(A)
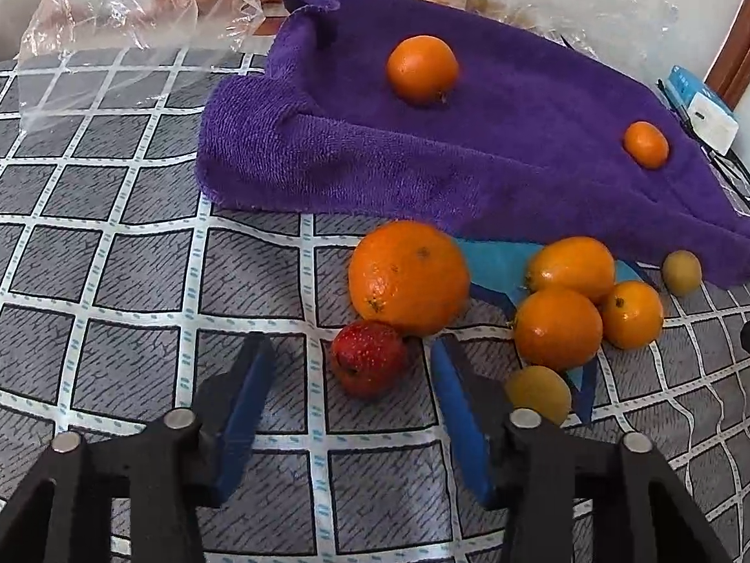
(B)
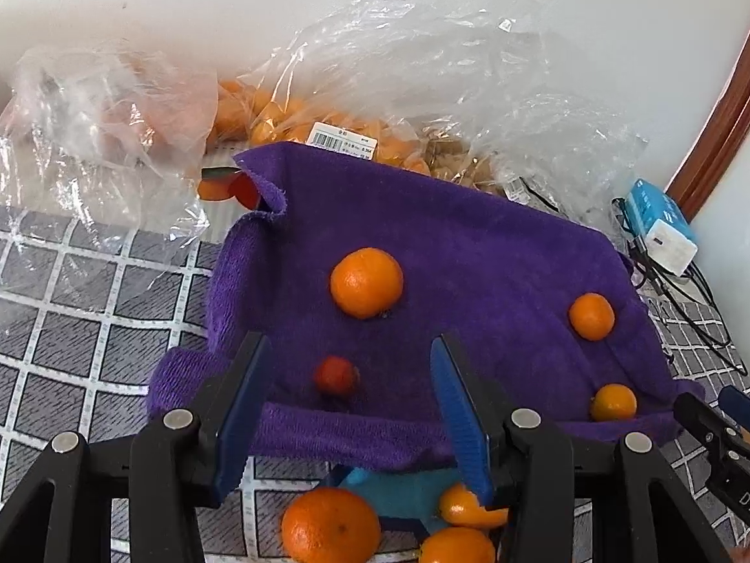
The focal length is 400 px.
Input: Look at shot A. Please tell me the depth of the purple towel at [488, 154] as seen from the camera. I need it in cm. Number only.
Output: 15.0
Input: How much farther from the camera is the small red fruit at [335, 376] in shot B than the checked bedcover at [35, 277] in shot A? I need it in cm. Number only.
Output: 6.3
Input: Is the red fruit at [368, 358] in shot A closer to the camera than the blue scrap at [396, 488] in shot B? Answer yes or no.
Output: Yes.
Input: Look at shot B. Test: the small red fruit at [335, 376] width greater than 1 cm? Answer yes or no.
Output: Yes.
